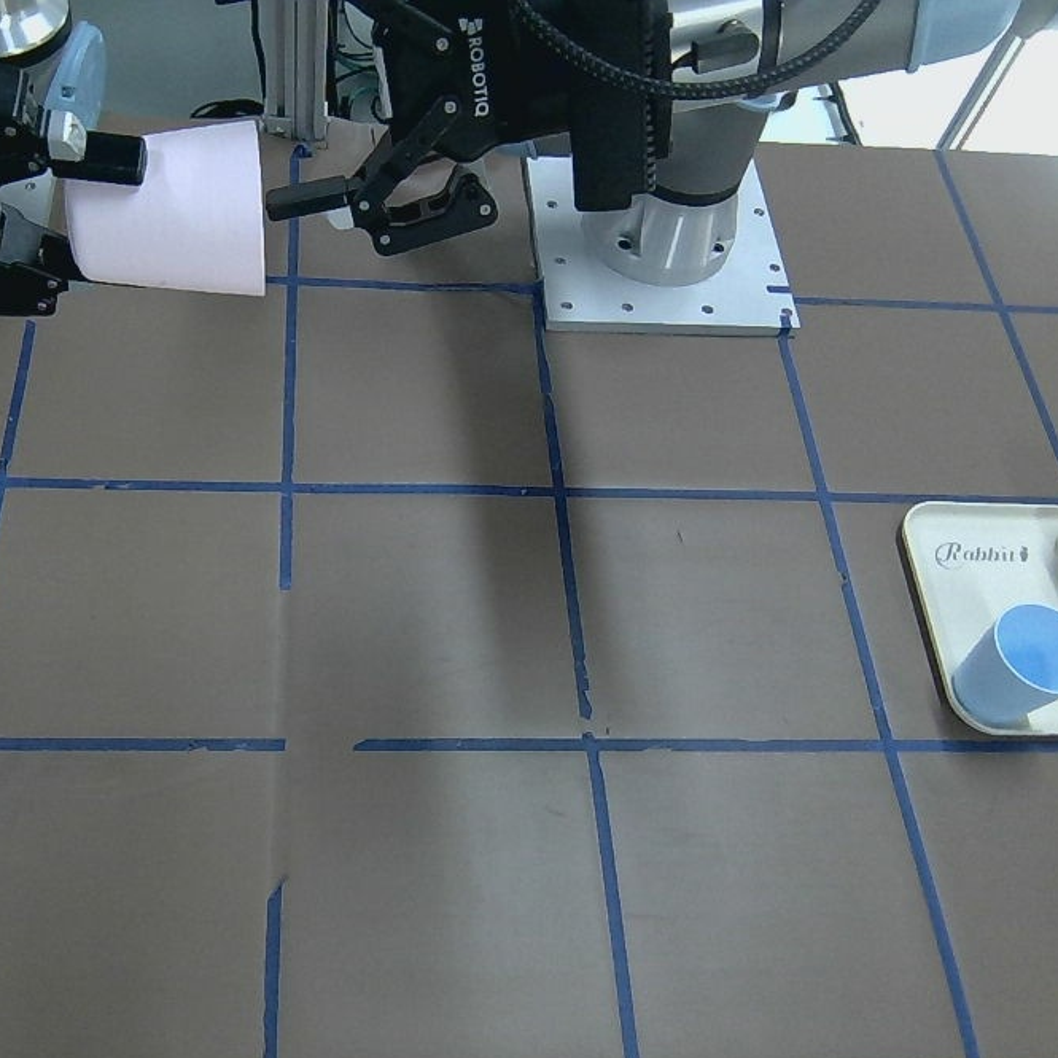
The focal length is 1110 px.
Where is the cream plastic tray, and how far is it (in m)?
(974, 564), 0.961 m
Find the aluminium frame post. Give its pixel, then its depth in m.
(296, 29), 1.087 m
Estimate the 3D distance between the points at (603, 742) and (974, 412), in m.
0.52
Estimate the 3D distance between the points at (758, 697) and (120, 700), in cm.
50.9
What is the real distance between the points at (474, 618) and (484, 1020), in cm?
31.0
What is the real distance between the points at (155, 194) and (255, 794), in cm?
48.2
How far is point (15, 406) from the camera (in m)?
1.00
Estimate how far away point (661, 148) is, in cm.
41.6
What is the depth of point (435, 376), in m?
1.04
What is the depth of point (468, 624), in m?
0.91
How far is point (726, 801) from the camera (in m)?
0.85
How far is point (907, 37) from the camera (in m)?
0.45
